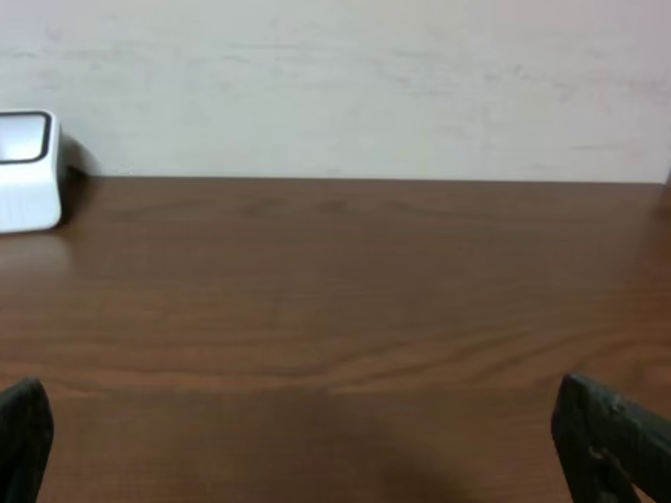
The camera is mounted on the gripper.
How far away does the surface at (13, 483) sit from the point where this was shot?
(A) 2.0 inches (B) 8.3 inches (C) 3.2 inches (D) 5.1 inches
C

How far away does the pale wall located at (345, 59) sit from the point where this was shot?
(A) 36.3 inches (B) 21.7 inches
B

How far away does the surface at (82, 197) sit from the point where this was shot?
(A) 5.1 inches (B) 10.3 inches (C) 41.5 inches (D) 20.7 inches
D

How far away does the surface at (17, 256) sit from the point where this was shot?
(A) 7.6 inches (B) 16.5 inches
B

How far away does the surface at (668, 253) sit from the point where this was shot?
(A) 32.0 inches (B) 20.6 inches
B

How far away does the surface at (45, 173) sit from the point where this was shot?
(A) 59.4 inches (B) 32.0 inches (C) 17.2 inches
C

